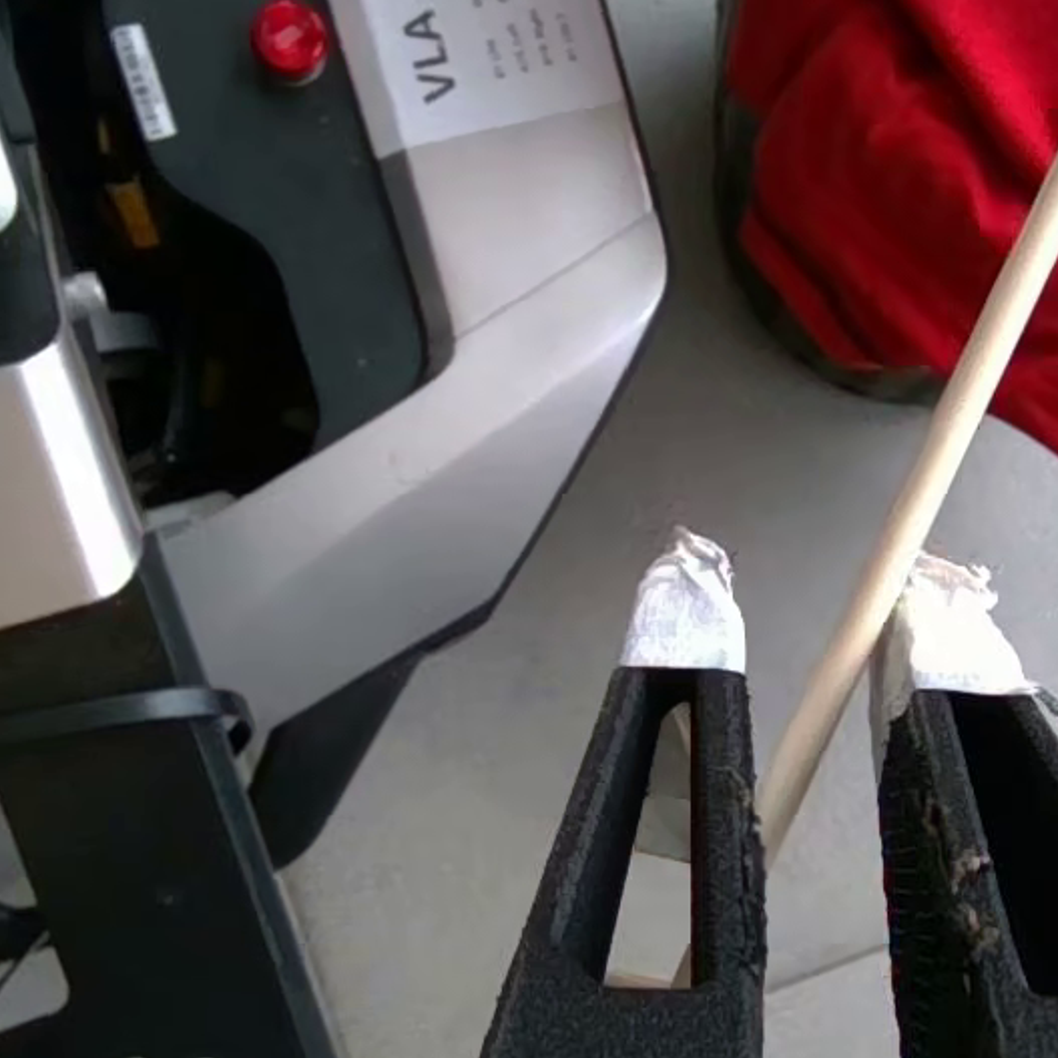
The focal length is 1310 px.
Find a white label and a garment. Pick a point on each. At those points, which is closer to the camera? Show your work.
White label: at (133, 49), depth ≈ 46.9 cm
Garment: at (926, 23), depth ≈ 41.4 cm
Comparison: 41.4 < 46.9
Answer: garment
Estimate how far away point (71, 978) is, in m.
0.28
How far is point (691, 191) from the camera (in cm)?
75.3
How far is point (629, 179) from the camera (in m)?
0.51
